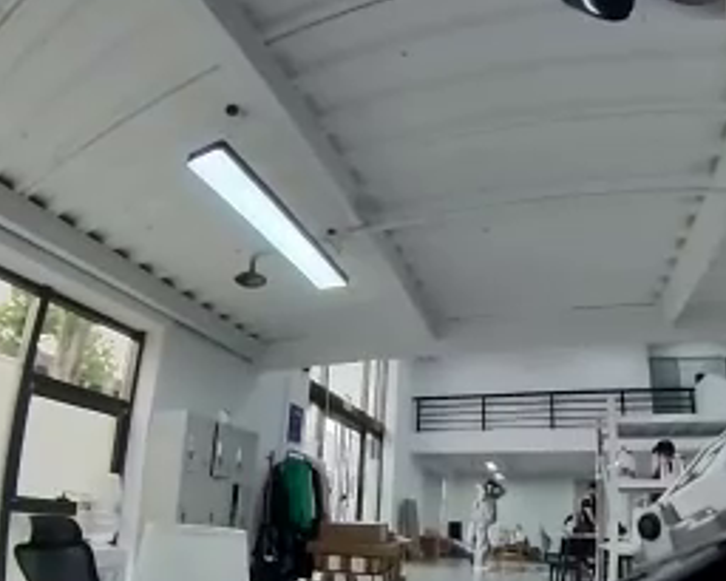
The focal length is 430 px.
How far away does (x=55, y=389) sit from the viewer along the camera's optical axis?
2677 mm

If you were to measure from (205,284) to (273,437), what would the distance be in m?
1.965

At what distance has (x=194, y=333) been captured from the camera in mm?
3737

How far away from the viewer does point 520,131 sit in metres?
2.035

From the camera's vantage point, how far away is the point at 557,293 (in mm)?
3258

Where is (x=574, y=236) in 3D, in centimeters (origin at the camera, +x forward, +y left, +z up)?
(264.5, -131.2, 39.2)

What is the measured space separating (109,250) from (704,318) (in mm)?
4547

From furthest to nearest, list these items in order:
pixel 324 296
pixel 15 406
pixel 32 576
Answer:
1. pixel 324 296
2. pixel 15 406
3. pixel 32 576

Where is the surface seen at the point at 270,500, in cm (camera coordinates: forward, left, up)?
(365.0, 89.9, -194.4)

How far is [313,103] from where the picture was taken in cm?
199.2

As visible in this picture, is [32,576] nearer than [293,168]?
Yes

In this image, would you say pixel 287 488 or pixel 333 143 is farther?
pixel 287 488

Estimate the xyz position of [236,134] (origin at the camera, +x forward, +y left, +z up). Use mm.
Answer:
(2141, 603, 784)

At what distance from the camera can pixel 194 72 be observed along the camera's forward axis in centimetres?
182.4

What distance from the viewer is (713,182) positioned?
6.507 ft

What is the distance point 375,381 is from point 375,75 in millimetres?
3991

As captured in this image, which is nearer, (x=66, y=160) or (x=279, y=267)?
(x=66, y=160)

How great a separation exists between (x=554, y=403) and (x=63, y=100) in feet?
17.270

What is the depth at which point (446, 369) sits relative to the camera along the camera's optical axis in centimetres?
558.9

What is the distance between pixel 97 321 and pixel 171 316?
0.598 metres

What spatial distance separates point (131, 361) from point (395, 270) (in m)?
2.307

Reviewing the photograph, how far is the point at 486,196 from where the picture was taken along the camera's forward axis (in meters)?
2.449

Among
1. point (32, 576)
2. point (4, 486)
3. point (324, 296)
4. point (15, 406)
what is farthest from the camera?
point (324, 296)
